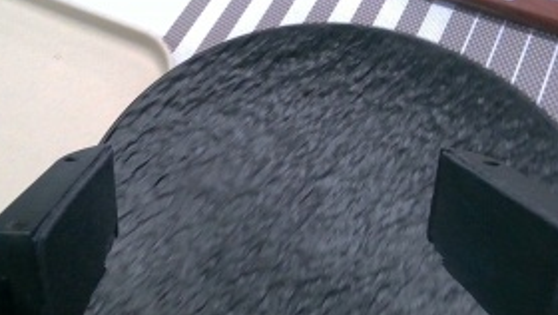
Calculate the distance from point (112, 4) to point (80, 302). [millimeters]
approximately 225 mm
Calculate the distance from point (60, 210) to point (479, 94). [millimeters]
approximately 172 mm
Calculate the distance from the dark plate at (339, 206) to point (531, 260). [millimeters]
approximately 110 mm
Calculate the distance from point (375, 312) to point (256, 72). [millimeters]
approximately 114 mm
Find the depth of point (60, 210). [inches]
approximately 3 in
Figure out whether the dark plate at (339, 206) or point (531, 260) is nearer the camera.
point (531, 260)
